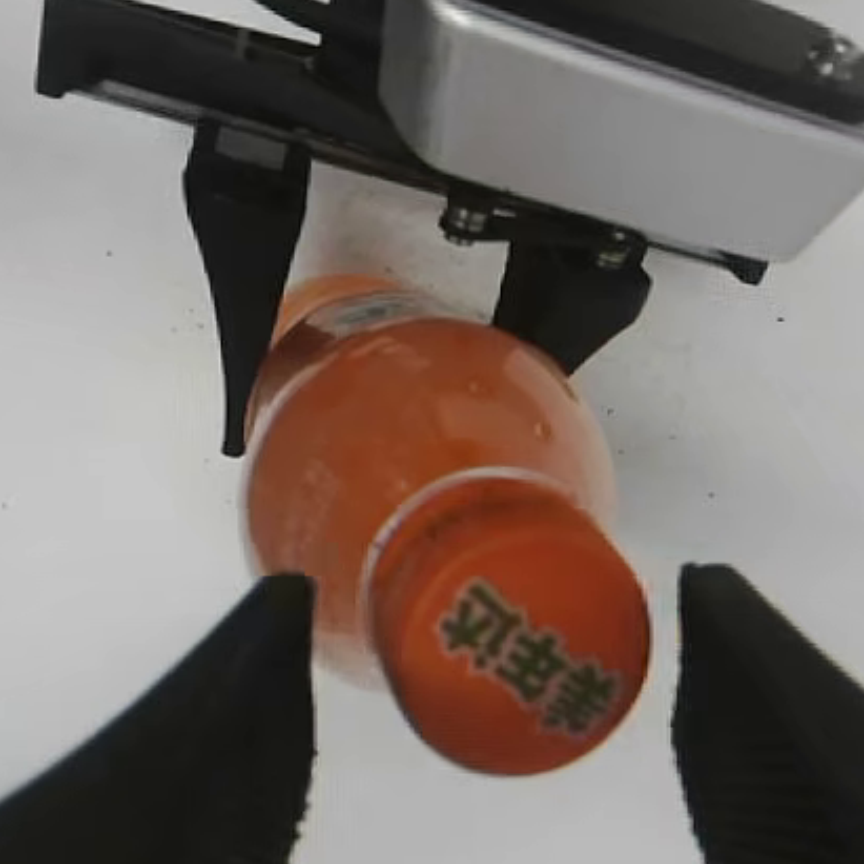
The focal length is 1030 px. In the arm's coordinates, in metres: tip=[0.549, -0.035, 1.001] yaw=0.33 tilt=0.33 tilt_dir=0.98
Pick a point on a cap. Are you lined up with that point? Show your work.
Cap: at (511, 646)
Spot straight below the gripper: (501, 652)
Offset right in the image ≈ -0.003 m
Offset up in the image ≈ 0.006 m
Image right, in the arm's axes = (cos(yaw), sin(yaw)) = (cos(0.33), sin(0.33)) = (0.946, 0.324)
Image up, in the arm's axes = (-sin(yaw), cos(yaw)) = (-0.324, 0.946)
Move = offset right * image right + offset up * image up = -0.003 * (0.946, 0.324) + 0.006 * (-0.324, 0.946) = (-0.005, 0.005) m
New position = tip + move = (0.549, -0.035) + (-0.005, 0.005) = (0.544, -0.030) m
Distance to move = sqrt((-0.005)^2 + 0.005^2) = 0.007 m
Lined up (within 0.02 m)? 0.007 < 0.02, so yes
